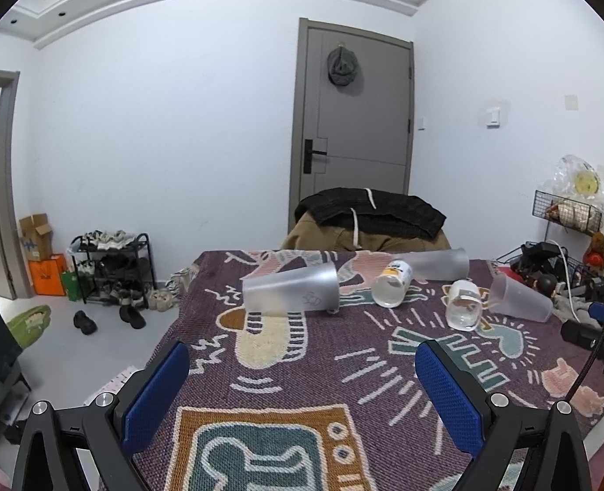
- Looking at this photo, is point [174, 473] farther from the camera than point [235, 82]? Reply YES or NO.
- NO
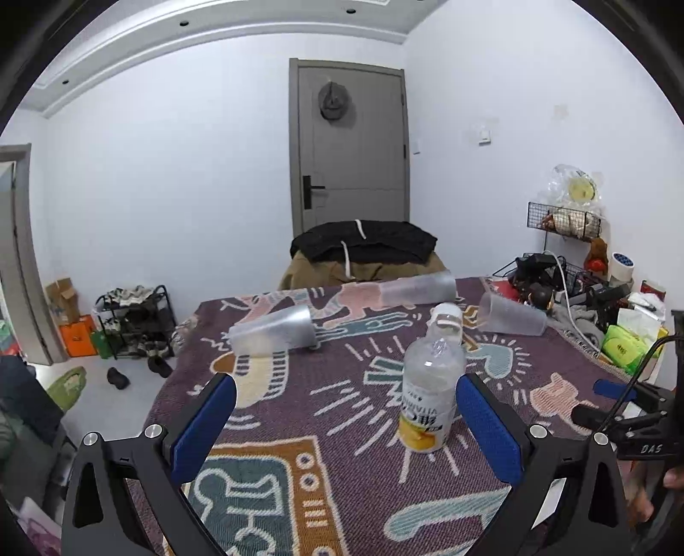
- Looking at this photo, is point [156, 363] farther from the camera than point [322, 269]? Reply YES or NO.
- YES
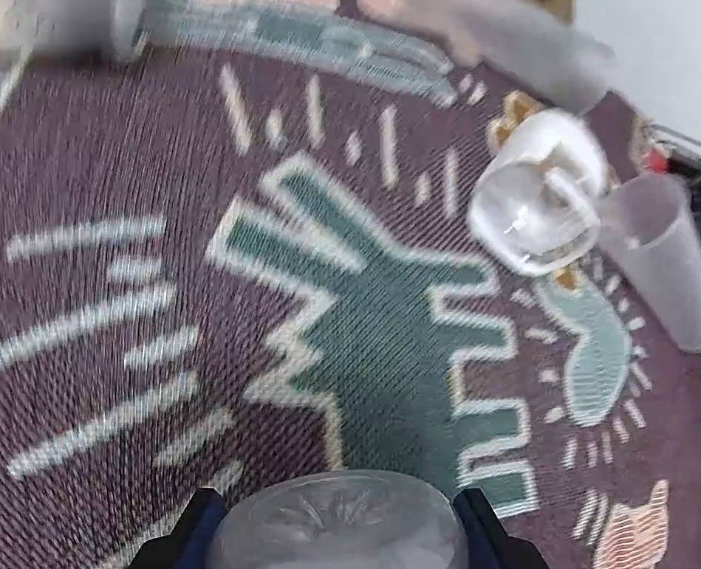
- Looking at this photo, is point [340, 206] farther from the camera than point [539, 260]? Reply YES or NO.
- NO
